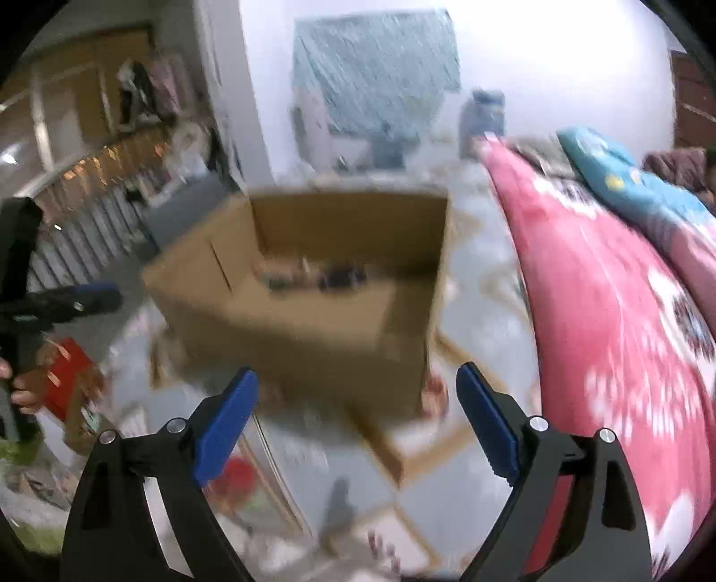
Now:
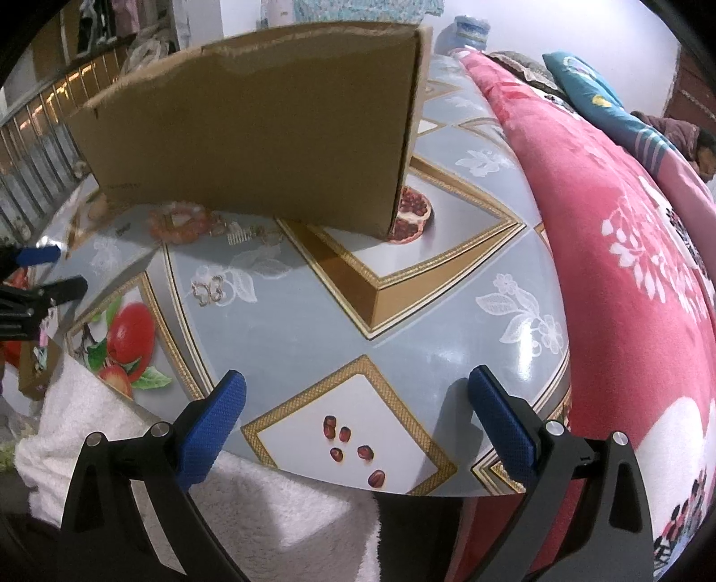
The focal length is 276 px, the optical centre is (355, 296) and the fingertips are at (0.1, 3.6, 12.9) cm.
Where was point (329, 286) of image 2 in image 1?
[374, 458]
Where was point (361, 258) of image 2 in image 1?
[395, 438]
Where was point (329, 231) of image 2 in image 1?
[374, 416]
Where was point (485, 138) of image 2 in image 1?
[500, 300]
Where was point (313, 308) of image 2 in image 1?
[364, 472]
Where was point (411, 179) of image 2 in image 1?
[435, 363]
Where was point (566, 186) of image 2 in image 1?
[565, 343]
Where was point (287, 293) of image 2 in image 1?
[348, 464]
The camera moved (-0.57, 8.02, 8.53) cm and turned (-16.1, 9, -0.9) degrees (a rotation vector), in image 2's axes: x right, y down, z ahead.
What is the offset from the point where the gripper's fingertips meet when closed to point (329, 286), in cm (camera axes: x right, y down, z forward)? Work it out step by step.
In image 1: (374, 458)
Lens distortion: too large to triangulate
Depth by eye ≈ 14.1 cm
Right of the camera = (x - centre x) · depth / focal length = (329 - 355) · 14.1 / 276 = -1.3 cm
Down from the camera = (y - centre y) · depth / focal length = (286 - 296) · 14.1 / 276 = -0.5 cm
Offset = (right, down, depth) - fingertips = (-1.3, -0.5, 14.1) - (0.1, 3.6, 12.9) = (-1.4, -4.1, 1.2) cm
Between the fingers? no
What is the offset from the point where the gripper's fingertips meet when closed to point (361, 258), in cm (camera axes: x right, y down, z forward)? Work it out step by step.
In image 1: (395, 438)
Lens distortion: too large to triangulate
Depth by eye ≈ 15.2 cm
Right of the camera = (x - centre x) · depth / focal length = (361 - 355) · 15.2 / 276 = 0.3 cm
Down from the camera = (y - centre y) · depth / focal length = (258 - 296) · 15.2 / 276 = -2.1 cm
Offset = (right, down, depth) - fingertips = (0.3, -2.1, 15.2) - (0.1, 3.6, 12.9) = (0.2, -5.7, 2.3) cm
Between the fingers? no
